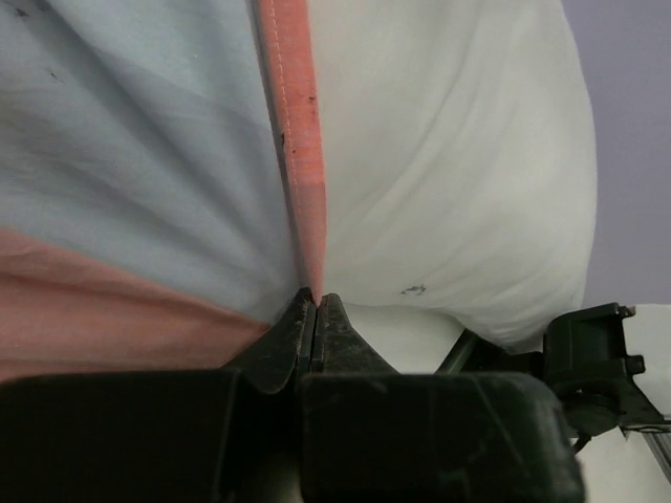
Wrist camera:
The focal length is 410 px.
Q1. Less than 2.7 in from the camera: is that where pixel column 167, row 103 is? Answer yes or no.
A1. no

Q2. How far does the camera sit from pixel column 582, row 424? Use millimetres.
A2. It's about 312 mm away.

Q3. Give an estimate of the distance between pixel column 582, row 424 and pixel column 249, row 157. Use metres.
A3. Around 0.325 m, point to point.

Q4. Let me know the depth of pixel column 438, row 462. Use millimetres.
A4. Around 30 mm.

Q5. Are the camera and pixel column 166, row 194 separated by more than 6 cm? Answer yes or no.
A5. yes

